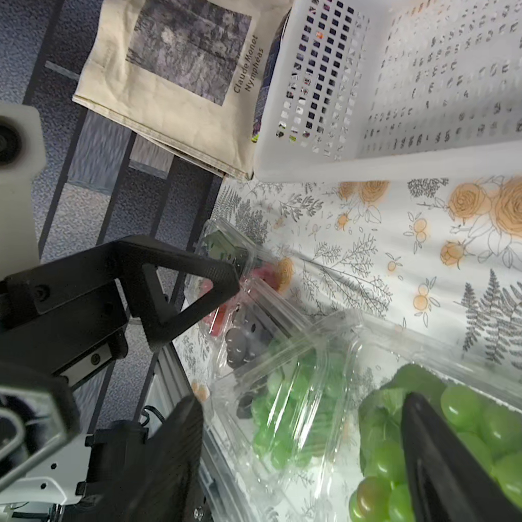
Work out how much the end effector should move sideways and vertically to point at the white perforated plastic basket at (495, 39). [inches] A rough figure will do. Just the number. Count right and down as positive.

+6, -3

Ignoring left-right and up-down, how far ahead of the fingers along the gripper's axis is the white perforated plastic basket at (495, 39)? [inches] A rough figure will do. Just the number.

10

